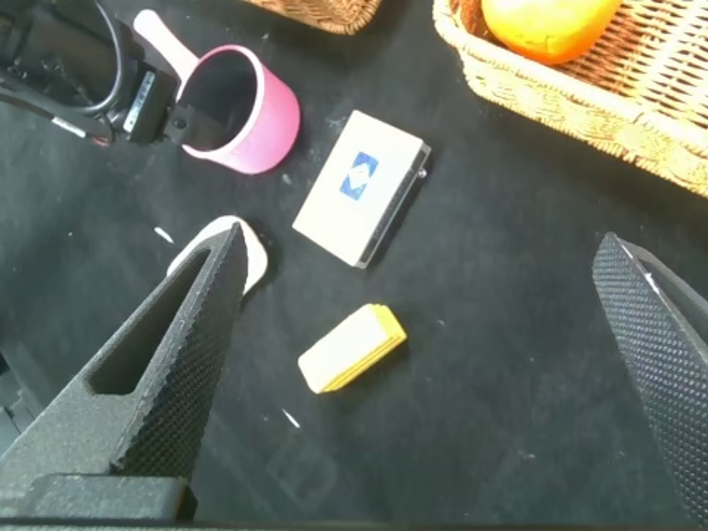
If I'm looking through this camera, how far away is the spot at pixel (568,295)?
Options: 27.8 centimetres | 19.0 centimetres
27.8 centimetres
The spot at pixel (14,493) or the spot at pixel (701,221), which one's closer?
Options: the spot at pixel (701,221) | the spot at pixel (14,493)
the spot at pixel (14,493)
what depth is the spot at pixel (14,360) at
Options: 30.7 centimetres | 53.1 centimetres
53.1 centimetres
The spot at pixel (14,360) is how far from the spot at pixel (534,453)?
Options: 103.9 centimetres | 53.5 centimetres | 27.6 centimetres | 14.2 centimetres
53.5 centimetres
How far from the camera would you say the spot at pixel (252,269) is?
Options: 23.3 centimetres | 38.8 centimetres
38.8 centimetres
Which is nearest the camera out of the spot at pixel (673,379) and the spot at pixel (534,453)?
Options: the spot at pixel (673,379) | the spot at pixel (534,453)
the spot at pixel (673,379)
